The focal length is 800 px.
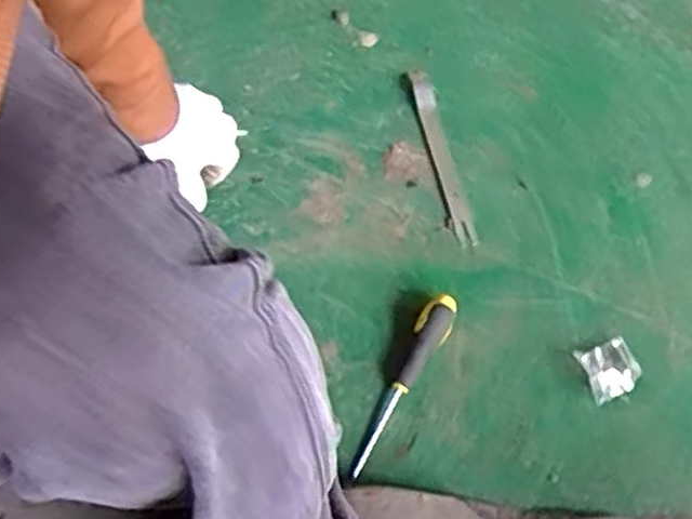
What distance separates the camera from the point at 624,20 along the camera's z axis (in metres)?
1.05

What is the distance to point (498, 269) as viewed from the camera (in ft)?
2.89

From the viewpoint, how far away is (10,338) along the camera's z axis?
0.859 ft

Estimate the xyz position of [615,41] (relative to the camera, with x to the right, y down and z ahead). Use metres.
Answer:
(0.353, -0.285, 1.037)

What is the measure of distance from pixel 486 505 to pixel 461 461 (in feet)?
0.16

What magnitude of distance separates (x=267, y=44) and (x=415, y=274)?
0.35 meters

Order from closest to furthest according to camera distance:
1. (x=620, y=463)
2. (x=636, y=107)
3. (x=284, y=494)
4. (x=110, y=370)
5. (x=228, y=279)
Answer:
1. (x=110, y=370)
2. (x=228, y=279)
3. (x=284, y=494)
4. (x=620, y=463)
5. (x=636, y=107)

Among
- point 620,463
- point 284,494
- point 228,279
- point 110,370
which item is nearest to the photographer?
point 110,370

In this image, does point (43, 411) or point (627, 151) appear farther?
point (627, 151)

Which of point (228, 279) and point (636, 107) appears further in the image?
point (636, 107)

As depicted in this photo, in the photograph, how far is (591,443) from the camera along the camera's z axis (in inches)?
31.85

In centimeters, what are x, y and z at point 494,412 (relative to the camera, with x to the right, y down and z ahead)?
(15.3, 15.8, 82.0)

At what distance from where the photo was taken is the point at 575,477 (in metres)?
0.80

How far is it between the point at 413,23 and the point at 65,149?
0.78m

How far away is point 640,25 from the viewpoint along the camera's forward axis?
3.453 ft

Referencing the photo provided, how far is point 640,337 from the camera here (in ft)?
2.81

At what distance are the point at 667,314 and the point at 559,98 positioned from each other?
0.29 metres

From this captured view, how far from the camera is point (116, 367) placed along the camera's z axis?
0.27 metres

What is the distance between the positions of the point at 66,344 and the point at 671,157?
0.86 m

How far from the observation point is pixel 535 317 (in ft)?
2.82

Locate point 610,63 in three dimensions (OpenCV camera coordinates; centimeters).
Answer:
(33.8, -25.1, 101.3)

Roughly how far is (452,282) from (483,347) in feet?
0.26

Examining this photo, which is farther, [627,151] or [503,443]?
[627,151]
